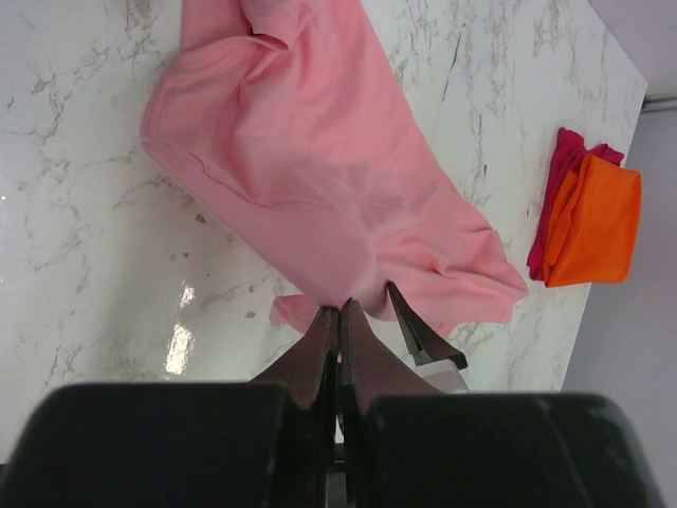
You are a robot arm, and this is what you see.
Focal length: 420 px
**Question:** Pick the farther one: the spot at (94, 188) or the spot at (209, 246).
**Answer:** spot at (209, 246)

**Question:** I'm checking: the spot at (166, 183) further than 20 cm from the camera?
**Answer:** Yes

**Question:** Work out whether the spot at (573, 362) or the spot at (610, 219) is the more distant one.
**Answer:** spot at (573, 362)

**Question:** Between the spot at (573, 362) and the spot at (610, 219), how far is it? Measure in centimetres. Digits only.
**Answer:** 33

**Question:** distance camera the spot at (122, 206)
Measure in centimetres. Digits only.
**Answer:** 32

